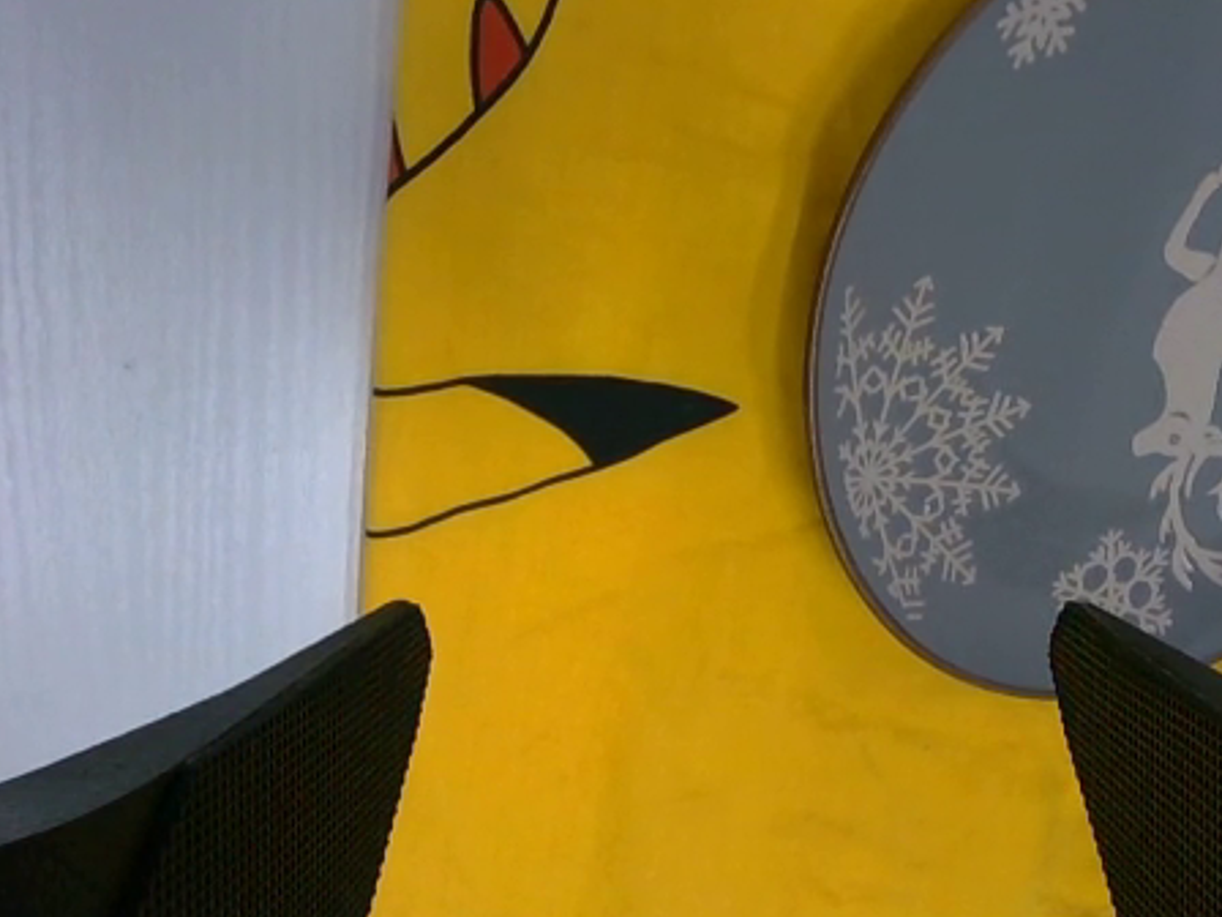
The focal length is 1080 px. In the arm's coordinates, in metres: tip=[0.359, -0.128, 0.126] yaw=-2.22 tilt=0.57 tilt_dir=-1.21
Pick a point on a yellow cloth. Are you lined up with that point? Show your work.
Yellow cloth: pixel (707, 820)
Going straight down, the gripper lands at: (587, 407)
Offset right in the picture ≈ 0.029 m
Offset up in the picture ≈ -0.127 m
Picture right, in the arm's axes = (cos(yaw), sin(yaw)) = (cos(-2.22), sin(-2.22)) = (-0.605, -0.797)
Picture up, in the arm's axes = (-sin(yaw), cos(yaw)) = (0.797, -0.605)
Move = offset right × picture right + offset up × picture up = 0.029 × (-0.605, -0.797) + (-0.127) × (0.797, -0.605) = (-0.119, 0.054) m
Target = tip + move = (0.359, -0.128) + (-0.119, 0.054) = (0.240, -0.074) m
Distance to move = √((-0.119)² + 0.054²) = 0.131 m
Lined up (within 0.02 m)? 0.131 ≥ 0.02, so no
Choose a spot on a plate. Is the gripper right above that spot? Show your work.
Plate: pixel (1168, 287)
Going straight down, the gripper lands at: (587, 407)
Offset right in the picture ≈ 0.151 m
Offset up in the picture ≈ 0.019 m
Picture right, in the arm's axes = (cos(yaw), sin(yaw)) = (cos(-2.22), sin(-2.22)) = (-0.605, -0.797)
Picture up, in the arm's axes = (-sin(yaw), cos(yaw)) = (0.797, -0.605)
Move = offset right × picture right + offset up × picture up = 0.151 × (-0.605, -0.797) + 0.019 × (0.797, -0.605) = (-0.076, -0.132) m
Target = tip + move = (0.359, -0.128) + (-0.076, -0.132) = (0.283, -0.260) m
Distance to move = √((-0.076)² + (-0.132)²) = 0.152 m
Lined up (within 0.02 m)? 0.152 ≥ 0.02, so no
